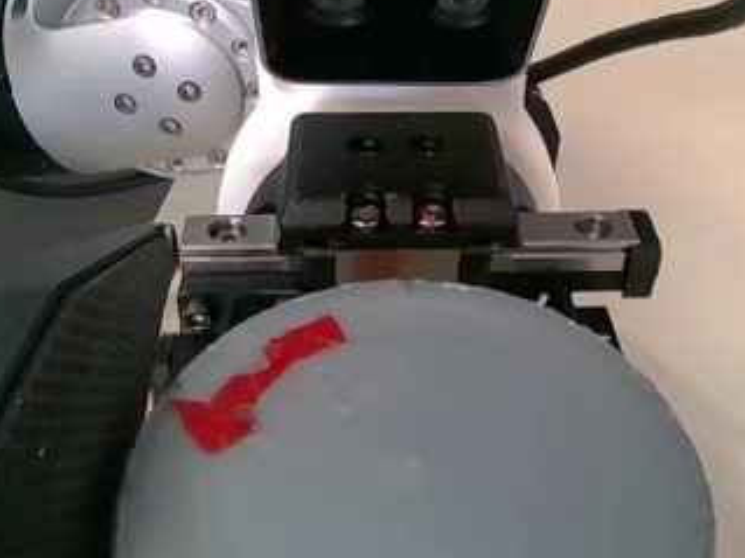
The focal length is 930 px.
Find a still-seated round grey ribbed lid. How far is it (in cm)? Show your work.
Location: (416, 524)
Edge pixels: (120, 514), (711, 514)
Span in pixels = 711 - 120 = 591 px
True span ≈ 4.5 cm
Depth = focal length × true span / span in pixels = 930 × 4.5 / 591 = 7.1 cm
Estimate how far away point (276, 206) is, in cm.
15.0
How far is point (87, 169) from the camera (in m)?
0.259
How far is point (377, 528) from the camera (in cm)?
7.0
